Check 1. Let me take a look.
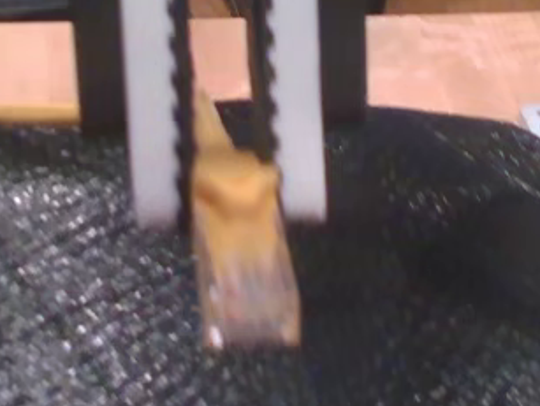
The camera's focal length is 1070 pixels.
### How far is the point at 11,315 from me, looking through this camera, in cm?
44.6 centimetres

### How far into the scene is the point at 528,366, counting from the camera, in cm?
46.1 centimetres

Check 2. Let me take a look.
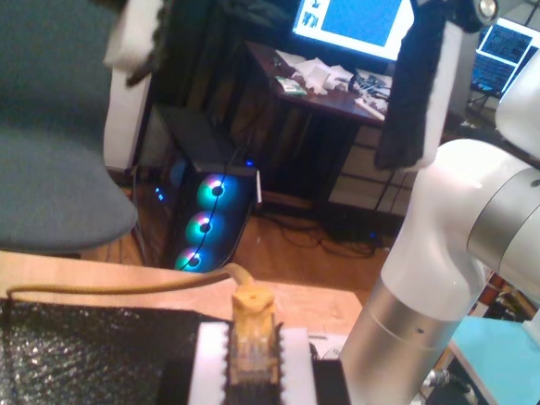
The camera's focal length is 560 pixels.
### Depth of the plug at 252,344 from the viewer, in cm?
12.4 centimetres

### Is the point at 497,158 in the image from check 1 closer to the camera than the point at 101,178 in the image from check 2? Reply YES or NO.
YES

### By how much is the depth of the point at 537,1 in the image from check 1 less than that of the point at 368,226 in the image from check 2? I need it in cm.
67.9 centimetres

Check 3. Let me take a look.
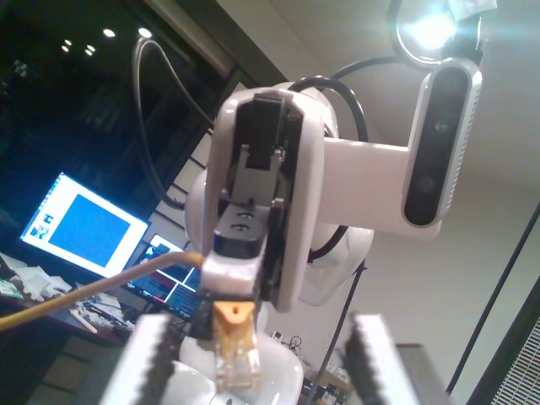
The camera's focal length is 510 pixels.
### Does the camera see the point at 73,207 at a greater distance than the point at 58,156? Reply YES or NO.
NO

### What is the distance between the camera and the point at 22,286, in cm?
168.7 centimetres

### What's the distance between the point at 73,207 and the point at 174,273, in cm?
64.1 centimetres

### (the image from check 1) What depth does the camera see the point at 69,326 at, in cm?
44.6 centimetres

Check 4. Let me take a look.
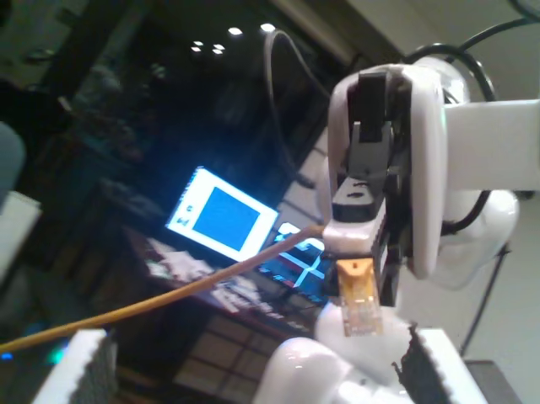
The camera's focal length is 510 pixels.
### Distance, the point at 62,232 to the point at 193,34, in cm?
128.3 centimetres

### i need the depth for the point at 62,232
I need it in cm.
264.8 centimetres

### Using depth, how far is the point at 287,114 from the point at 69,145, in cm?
125.3 centimetres

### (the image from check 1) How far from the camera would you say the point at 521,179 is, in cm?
54.3 centimetres

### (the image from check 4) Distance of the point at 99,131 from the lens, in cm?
275.7 centimetres

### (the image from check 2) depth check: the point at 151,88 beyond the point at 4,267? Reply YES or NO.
YES

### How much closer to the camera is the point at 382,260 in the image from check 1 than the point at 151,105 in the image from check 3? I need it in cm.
251.6 centimetres

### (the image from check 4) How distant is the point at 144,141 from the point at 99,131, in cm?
23.6 centimetres

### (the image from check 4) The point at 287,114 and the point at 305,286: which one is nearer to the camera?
The point at 305,286

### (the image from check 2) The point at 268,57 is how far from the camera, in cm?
196.0 centimetres

